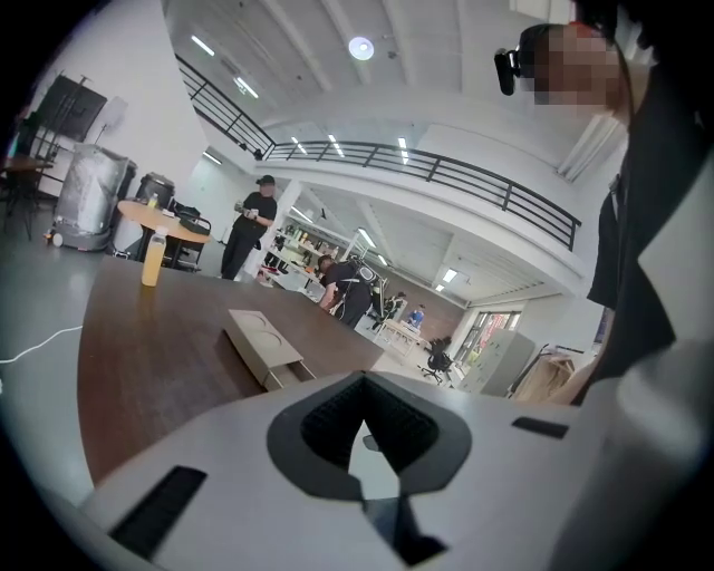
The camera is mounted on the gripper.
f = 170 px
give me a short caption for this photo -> a gripper's view across a brown table in a busy, open workspace.
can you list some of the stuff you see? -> there's a bottle with yellow-orange contents, a tan box-like object, a brown table, a few people in dark clothes, an office chair and a black railing.
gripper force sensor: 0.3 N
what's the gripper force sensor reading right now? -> the gripper force sensor reads 0.3 N.
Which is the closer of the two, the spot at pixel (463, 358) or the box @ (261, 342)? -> The box @ (261, 342).
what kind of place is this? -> it's a big indoor workshop or office space with high white ceilings and a railed upper level.
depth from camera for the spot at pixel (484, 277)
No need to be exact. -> Roughly 3.5 meters from the viewpoint.
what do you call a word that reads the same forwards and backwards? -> a palindrome
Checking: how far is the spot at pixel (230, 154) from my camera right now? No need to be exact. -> About 3.1 meters.
